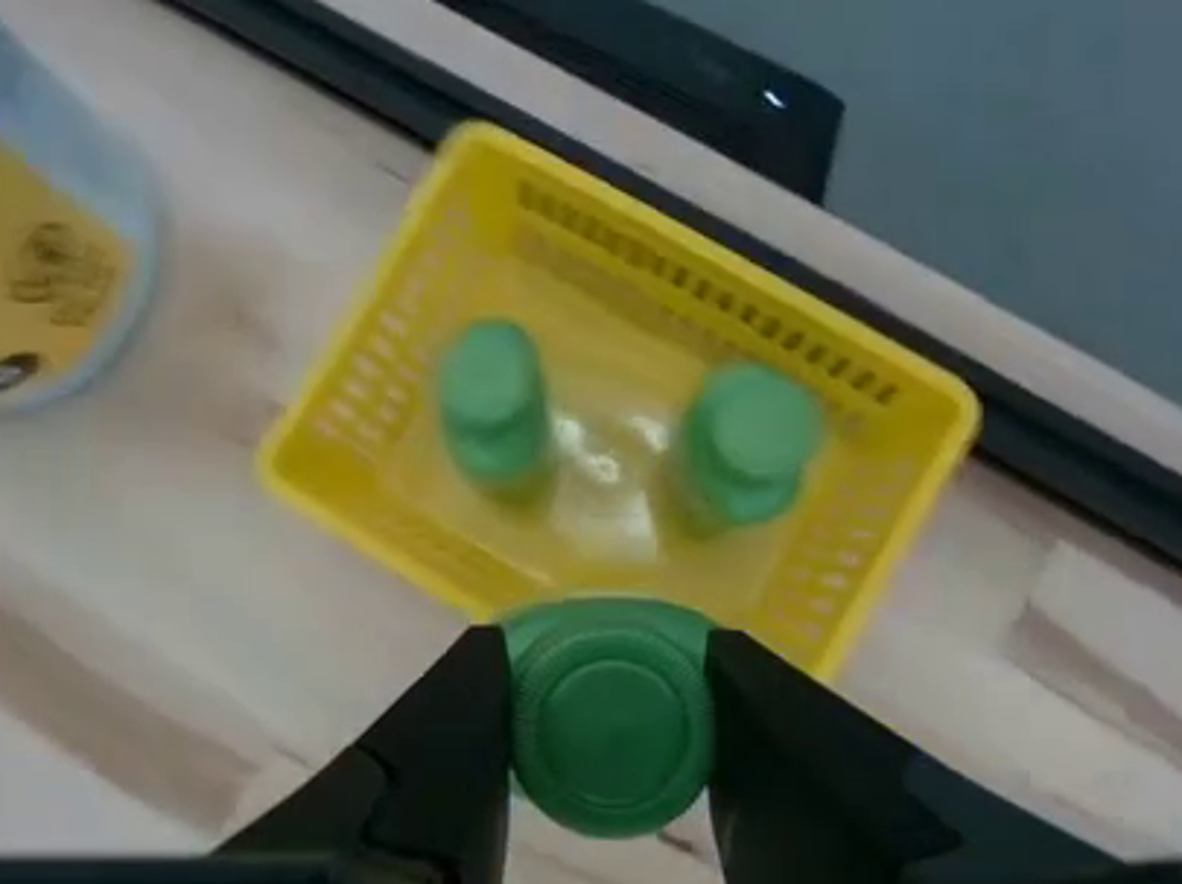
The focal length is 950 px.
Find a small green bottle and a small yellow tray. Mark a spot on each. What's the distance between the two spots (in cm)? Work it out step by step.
Small green bottle: at (611, 733), depth ≈ 9.3 cm
Small yellow tray: at (366, 424), depth ≈ 27.7 cm
Difference in the image plane ≈ 7.0 cm
Depth difference = 27.7 - 9.3 = 18.4 cm
Straight-line distance = sqrt(difference in the image plane^2 + depth difference^2) = sqrt(7.0^2 + 18.4^2) = 19.7 cm
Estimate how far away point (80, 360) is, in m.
0.29
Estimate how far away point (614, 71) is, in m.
0.67
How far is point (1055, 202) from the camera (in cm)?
113.0
